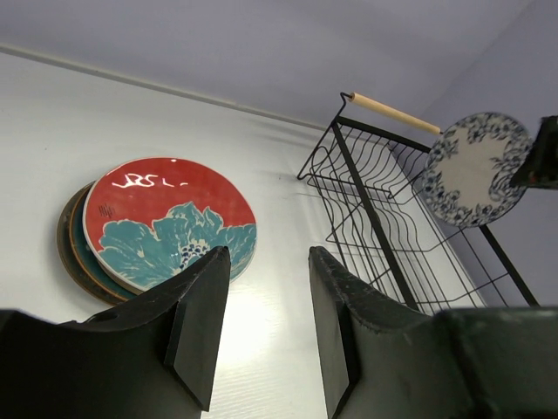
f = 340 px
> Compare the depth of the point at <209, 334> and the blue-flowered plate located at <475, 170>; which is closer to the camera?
point at <209, 334>
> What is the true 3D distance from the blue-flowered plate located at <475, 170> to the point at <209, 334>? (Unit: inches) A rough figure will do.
26
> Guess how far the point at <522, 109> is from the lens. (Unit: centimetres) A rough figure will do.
77
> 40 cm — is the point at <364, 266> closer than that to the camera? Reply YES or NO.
NO
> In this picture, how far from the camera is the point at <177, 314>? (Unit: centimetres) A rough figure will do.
8
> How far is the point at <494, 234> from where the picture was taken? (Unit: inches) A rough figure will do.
32
